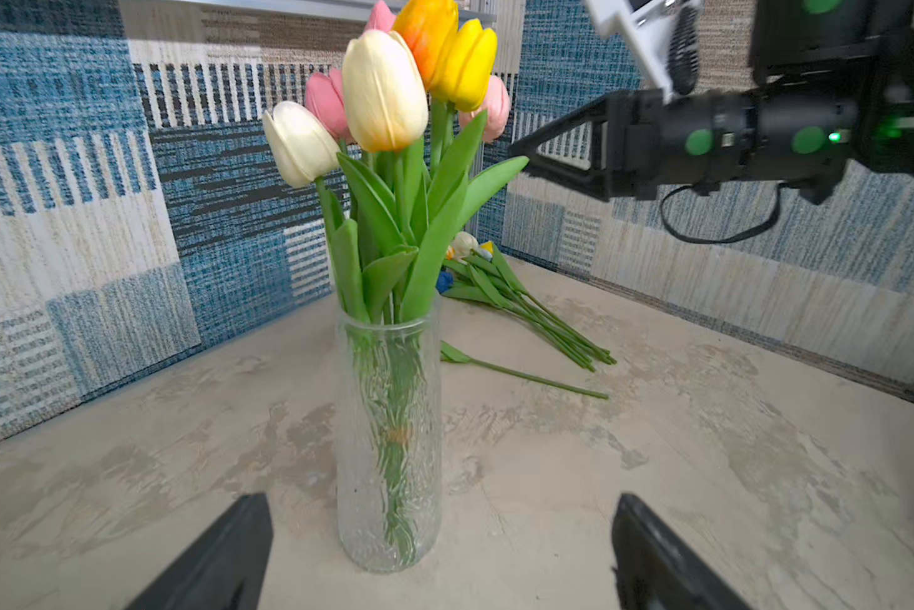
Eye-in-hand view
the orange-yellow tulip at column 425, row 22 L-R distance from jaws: Left 0.003 meters.
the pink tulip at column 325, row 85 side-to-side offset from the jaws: Left 0.064 meters.
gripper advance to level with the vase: 0.133 meters.
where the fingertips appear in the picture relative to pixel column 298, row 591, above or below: Above.
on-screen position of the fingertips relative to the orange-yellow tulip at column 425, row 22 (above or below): Below.
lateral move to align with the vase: Left 0.029 meters.
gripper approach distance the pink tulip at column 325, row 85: 0.215 meters.
